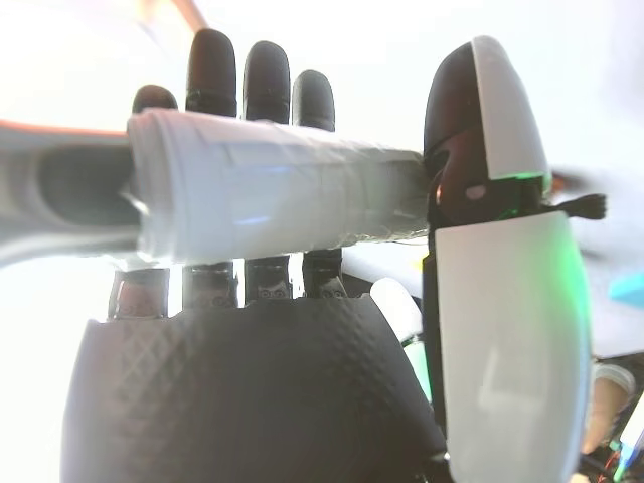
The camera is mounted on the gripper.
- In this image, which is closer: the spot at (564, 139) or the spot at (631, 278)?
- The spot at (564, 139)
- Between the spot at (586, 186) and the spot at (588, 146), how far is it?
- 42 millimeters
- How much distance separates the camera from the spot at (588, 146)?
- 194 millimeters
- Estimate the true distance between the spot at (625, 190) and the spot at (384, 52).
- 191 millimeters
- how far away is the spot at (384, 52) from the camera in this shot
- 202 millimeters
- does the camera sit more than 330 millimeters from the spot at (629, 184)
(Y/N)
- N
- Quick sanity check: the spot at (586, 186) more than 480 millimeters out from the camera? (Y/N)
- N
